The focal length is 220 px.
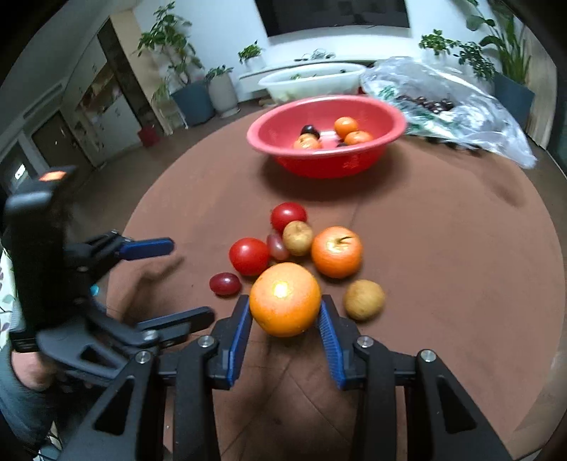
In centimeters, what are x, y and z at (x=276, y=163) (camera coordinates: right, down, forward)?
(-1.1, -11.4, 28.5)

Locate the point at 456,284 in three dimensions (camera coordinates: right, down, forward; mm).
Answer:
(136, 30, 129)

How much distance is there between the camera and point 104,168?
2951 mm

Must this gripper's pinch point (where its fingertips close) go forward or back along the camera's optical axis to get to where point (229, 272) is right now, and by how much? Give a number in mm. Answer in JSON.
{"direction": "forward", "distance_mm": 63}

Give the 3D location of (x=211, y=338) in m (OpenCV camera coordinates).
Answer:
(-0.030, 0.037, 0.079)

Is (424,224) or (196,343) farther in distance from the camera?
(424,224)

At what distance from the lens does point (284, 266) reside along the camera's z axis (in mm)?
115

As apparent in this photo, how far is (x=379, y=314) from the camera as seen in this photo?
137 millimetres

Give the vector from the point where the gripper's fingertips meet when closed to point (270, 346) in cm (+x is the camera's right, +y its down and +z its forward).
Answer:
(-1.1, 3.5, 1.4)

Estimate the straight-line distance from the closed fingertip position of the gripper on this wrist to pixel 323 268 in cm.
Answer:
3.9

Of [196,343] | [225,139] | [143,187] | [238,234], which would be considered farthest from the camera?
[143,187]

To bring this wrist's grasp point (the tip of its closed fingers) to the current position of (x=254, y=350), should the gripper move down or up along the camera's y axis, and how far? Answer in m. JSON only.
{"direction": "down", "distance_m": 0.039}

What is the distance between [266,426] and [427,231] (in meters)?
0.20

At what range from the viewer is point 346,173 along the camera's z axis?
0.690 ft

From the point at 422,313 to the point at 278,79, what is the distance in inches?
21.56

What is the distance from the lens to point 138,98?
1991mm

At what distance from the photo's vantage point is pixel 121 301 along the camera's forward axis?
0.20 metres

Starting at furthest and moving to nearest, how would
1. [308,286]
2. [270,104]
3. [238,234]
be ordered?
[270,104], [238,234], [308,286]

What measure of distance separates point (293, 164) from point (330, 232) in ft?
0.31

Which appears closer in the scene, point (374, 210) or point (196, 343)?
point (196, 343)

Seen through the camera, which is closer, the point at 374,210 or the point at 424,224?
the point at 424,224

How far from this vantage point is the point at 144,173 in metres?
1.79

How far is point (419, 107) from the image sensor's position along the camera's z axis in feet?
0.69

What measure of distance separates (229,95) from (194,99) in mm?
413

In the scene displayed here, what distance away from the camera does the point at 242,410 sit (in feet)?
0.38

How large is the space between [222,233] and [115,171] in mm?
3496

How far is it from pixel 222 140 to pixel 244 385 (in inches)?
17.02
